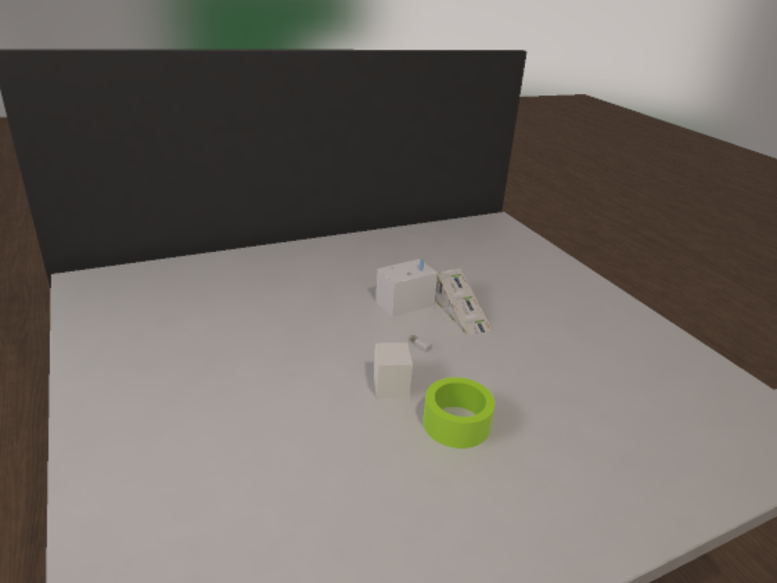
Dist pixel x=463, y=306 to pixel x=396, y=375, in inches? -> 11.0
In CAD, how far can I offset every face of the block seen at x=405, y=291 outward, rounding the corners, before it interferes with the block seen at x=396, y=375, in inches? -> 6.9
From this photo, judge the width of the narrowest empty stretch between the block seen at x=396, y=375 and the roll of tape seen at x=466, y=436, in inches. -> 1.5
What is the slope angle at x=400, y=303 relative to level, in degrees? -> 90
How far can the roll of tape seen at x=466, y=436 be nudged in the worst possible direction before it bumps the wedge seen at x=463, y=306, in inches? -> 7.5
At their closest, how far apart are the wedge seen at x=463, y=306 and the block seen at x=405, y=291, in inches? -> 0.4
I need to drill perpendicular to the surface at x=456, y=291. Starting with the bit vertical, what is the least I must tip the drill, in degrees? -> 25
